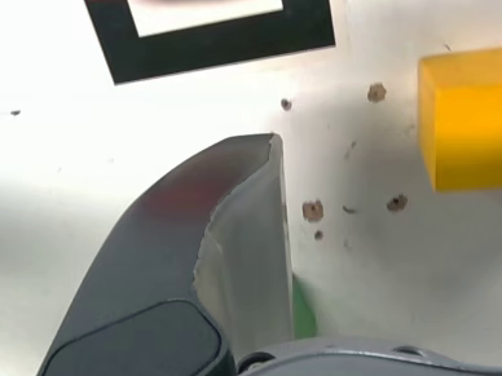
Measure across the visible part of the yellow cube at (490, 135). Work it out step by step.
Actual size ≈ 5.2 cm
Edges: (486, 51), (493, 186)
Size in the image = √((493 − 486)² + (186 − 51)²) = 135 px
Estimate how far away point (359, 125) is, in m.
0.220
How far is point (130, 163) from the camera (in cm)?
24.1
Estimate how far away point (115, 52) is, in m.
0.214
